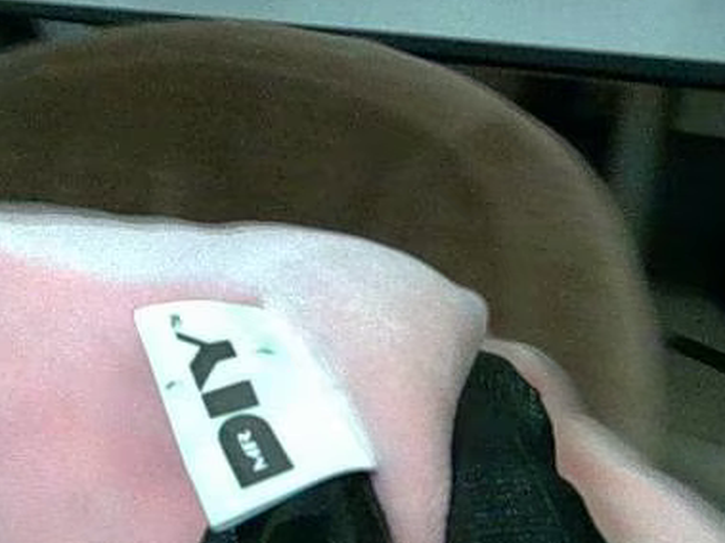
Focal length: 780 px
How far does the surface at (450, 213) lie from the point of view of this shot, in inches?
21.3 in

The surface at (83, 461) — depth, in inches?
3.9 in

Work out how far the white sewn-in label @ (251, 406) is from the camera's viewpoint. I need it in inches.
2.8 in

